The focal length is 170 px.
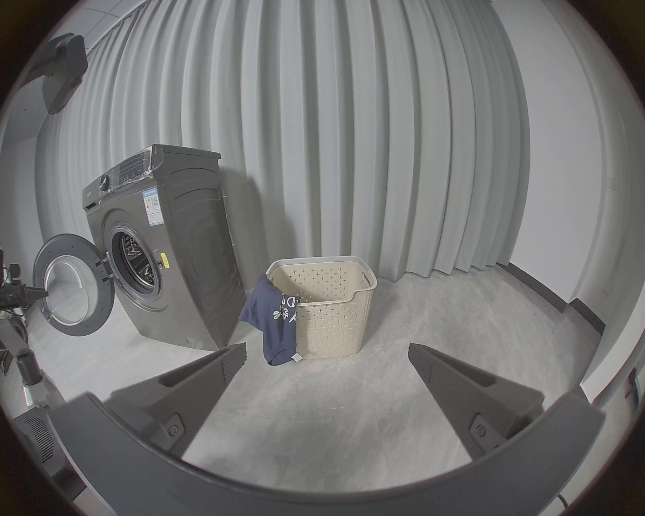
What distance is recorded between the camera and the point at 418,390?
19.58 inches

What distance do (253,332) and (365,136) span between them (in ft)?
3.881

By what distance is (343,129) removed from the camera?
0.769m

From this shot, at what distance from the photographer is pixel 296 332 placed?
1.759ft

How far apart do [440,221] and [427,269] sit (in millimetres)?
355

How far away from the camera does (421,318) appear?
83.7cm

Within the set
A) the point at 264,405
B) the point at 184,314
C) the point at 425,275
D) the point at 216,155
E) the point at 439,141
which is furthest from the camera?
the point at 425,275

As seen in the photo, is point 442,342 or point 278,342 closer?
point 278,342

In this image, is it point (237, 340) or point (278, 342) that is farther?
point (237, 340)

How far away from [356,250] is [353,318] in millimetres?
578

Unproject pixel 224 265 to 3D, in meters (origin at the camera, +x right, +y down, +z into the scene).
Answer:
(-0.466, 0.041, 0.762)

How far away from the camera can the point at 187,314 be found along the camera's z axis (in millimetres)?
557

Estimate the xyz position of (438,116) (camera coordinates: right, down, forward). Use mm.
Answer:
(678, -822, 724)

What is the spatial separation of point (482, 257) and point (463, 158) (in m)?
0.858

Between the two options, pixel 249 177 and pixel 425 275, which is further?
pixel 425 275

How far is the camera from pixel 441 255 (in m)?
1.153

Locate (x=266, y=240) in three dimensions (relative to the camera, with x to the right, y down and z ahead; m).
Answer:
(-0.324, -0.098, 0.975)

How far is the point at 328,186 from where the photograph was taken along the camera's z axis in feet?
3.017

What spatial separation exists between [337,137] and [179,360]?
4.390ft

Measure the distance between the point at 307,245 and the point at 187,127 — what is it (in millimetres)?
1004

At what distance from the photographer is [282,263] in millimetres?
732

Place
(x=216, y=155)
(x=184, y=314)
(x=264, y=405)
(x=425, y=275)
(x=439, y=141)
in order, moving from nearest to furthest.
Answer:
(x=264, y=405), (x=184, y=314), (x=216, y=155), (x=439, y=141), (x=425, y=275)

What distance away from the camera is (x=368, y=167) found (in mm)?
871
